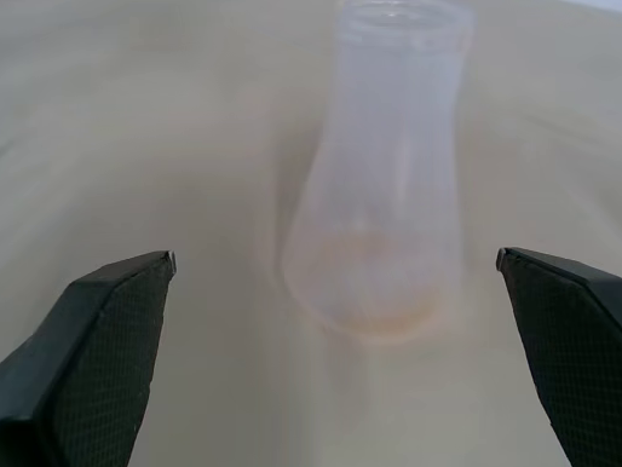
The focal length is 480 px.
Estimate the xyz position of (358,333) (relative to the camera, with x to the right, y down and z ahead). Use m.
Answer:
(0.022, 0.047, 0.222)

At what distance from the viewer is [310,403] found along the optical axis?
193 millimetres

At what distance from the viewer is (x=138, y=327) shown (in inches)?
3.20

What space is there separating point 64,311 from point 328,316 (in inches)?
6.70

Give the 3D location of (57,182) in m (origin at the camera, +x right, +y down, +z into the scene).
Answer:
(-0.165, -0.033, 0.311)

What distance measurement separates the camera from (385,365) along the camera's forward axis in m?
0.208

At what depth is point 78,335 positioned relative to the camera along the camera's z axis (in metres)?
0.063

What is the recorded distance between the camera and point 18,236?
0.271 metres

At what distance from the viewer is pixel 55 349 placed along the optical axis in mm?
62

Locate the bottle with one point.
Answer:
(384,166)

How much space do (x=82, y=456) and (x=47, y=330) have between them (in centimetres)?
1.7

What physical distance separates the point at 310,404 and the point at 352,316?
0.052 metres

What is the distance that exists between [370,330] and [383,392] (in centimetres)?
3.3

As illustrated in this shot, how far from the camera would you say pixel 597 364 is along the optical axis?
68 mm

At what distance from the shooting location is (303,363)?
8.25 inches
